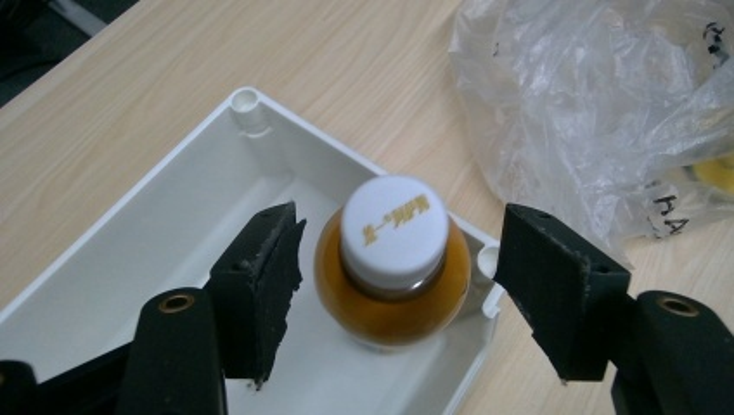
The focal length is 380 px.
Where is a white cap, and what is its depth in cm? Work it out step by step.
Position in the image: (393, 215)
Edge pixels: (394, 177), (394, 289)
Size in the image = 289 - 177 = 112 px
True size ~ 3.1 cm
Depth = focal length * true size / size in the image = 380 * 3.1 / 112 = 10.5 cm
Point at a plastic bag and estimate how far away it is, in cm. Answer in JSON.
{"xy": [594, 80], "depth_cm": 22.9}
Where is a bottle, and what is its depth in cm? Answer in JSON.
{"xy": [393, 263], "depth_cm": 9.8}
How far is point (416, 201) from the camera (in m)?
0.10
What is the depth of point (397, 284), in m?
0.10
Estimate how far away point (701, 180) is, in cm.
27.5
